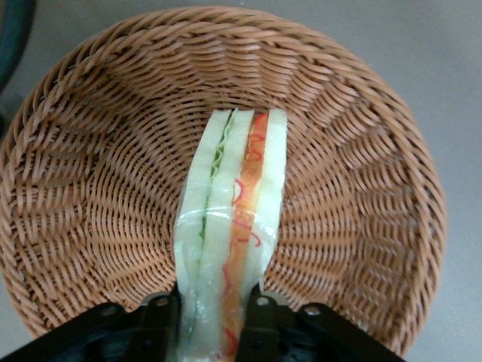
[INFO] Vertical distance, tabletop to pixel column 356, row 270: 2.0 centimetres
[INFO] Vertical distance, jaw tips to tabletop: 8.1 centimetres
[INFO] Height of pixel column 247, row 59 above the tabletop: 3.9 centimetres
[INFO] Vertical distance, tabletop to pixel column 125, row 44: 5.7 centimetres
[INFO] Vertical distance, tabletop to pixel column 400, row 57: 0.0 centimetres
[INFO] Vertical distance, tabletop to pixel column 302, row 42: 5.5 centimetres
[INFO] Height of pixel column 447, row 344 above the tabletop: 0.0 centimetres
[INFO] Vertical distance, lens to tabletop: 22.9 centimetres
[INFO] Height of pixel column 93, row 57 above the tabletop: 5.6 centimetres
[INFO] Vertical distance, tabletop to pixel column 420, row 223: 5.8 centimetres
